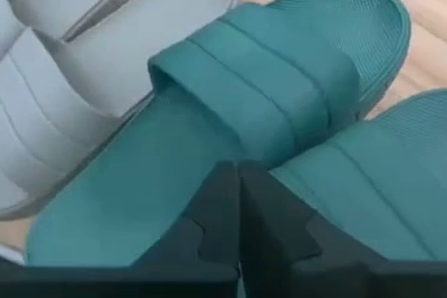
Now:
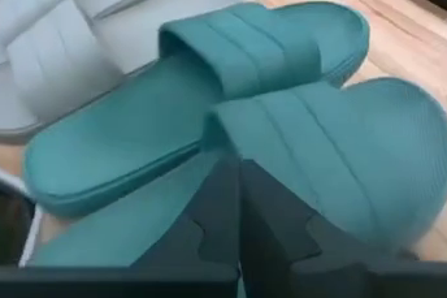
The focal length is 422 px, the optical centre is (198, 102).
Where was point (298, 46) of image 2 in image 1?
[333, 75]
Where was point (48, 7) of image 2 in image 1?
[6, 44]
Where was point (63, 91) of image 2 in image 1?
[50, 158]
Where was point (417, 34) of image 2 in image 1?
out of view
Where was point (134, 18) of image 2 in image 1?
[112, 30]
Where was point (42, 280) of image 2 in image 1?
on the gripper
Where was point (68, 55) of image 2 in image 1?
[44, 114]
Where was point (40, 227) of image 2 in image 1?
out of view
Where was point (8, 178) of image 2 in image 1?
[15, 257]
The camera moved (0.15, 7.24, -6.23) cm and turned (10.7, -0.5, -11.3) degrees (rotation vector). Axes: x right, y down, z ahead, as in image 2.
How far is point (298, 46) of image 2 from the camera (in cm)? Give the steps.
Same point in image 1: (333, 75)
Lens distortion: small
With the camera's turn undone = (333, 75) rotated by (-10.7, 0.5, 11.3) degrees = (334, 182)
Disparity in y = 182 − 46 = 136 px
Pixels from centre = 182 − 102 = 80 px
Depth = (focal length × move down − pixels from centre × move ahead) / disparity = (422 × 7.24 − 80 × (-6.23)) / 136 = (3055.28 − (-498.4)) / 136 = 3553.68 / 136 = 26.1 cm
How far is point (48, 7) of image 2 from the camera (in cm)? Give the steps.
Same point in image 1: (6, 44)
Lens distortion: small
With the camera's turn undone = (6, 44) rotated by (-10.7, 0.5, 11.3) degrees = (21, 87)
Disparity in y = 87 − 7 = 80 px
Pixels from centre = 87 − 102 = -15 px
Depth = (focal length × move down − pixels from centre × move ahead) / disparity = (422 × 7.24 − (-15) × (-6.23)) / 80 = (3055.28 − 93.45) / 80 = 2961.83 / 80 = 37.0 cm
